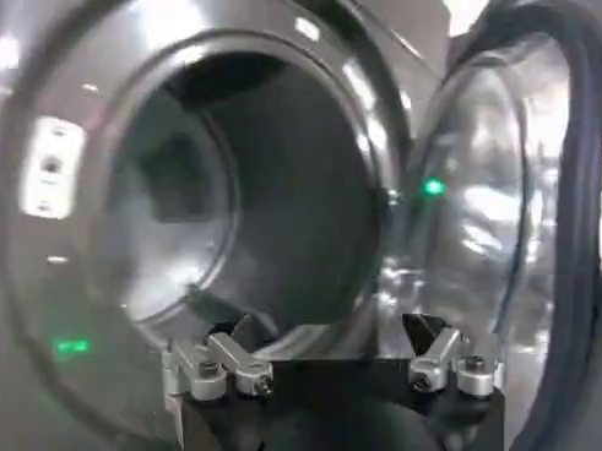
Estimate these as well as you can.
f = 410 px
What distance separates the spot at pixel (293,55) from the camera (centimeters)?
47.6cm
Could you tell me how far apart the spot at pixel (6,370) and the spot at pixel (391,102) really are (centimeters)?
53.5cm
Is the camera more than 140cm away from the spot at pixel (383,202)?
no
